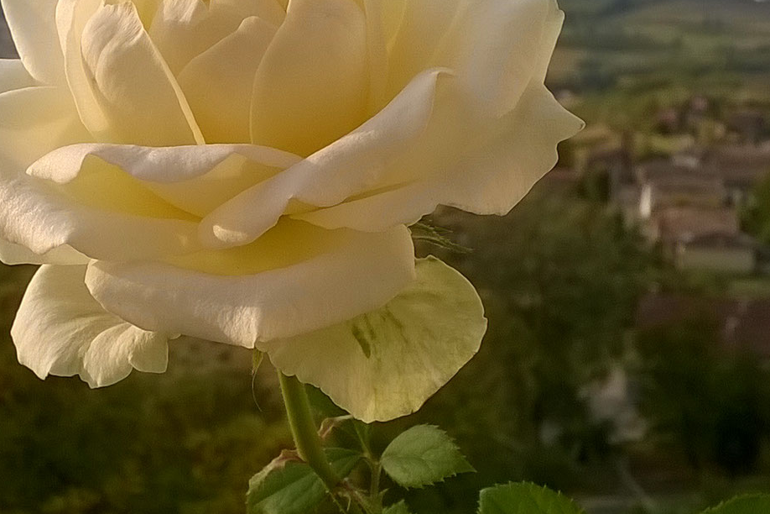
Does the white rose appear closer to the camera than the rose stem in this picture? Write 1 for yes and 0 for no. -> 1
In this image, which is closer: the spot at pixel <398, 6> or the cream petal @ <259, 284>? Tell me briefly. -> I'd say the cream petal @ <259, 284>.
What is the depth value of the outer petal @ <433, 134>? Tell me briefly. -> Roughly 20.9 centimeters.
distance from camera to the spot at pixel <217, 44>? Tell me briefly. -> 21.1 centimeters.
How far back from the lens is the spot at pixel <422, 31>? Tell me briefly. -> 22.9 centimeters from the camera.
